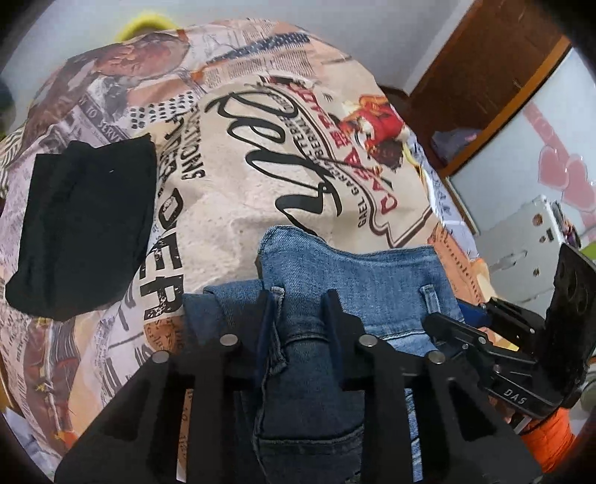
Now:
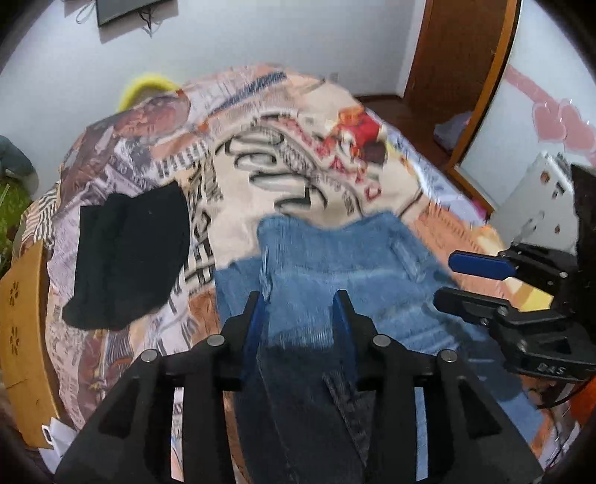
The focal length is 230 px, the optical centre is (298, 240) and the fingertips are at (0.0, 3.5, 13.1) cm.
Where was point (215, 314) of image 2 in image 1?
[180, 347]
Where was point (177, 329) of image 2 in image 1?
[130, 350]
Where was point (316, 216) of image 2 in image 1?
[326, 223]
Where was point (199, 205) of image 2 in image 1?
[171, 177]
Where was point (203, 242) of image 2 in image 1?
[168, 238]
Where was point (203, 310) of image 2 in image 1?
[164, 341]
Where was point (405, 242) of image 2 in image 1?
[440, 292]
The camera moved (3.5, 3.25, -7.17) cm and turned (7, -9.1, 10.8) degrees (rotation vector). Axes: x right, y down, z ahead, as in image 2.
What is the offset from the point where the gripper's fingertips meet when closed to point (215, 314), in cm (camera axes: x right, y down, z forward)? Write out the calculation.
In image 1: (180, 347)
Lens distortion: too large to triangulate
Depth: about 20.0 cm
Right of the camera: about -7.9 cm
Down from the camera: about 7.1 cm
Offset = (right, down, depth) - fingertips = (-7.9, 7.1, 20.0) - (0.0, 3.5, 13.1) = (-7.9, 3.6, 6.9) cm
Would closing now pinch that exact spot? no
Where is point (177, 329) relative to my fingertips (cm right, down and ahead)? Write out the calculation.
In image 1: (130, 350)
Lens distortion: too large to triangulate
Depth: about 20.9 cm
Right of the camera: about -13.0 cm
Down from the camera: about 9.6 cm
Offset = (right, down, depth) - fingertips = (-13.0, 9.6, 20.9) - (0.0, 3.5, 13.1) = (-13.0, 6.1, 7.8) cm
Would closing now pinch that exact spot? no
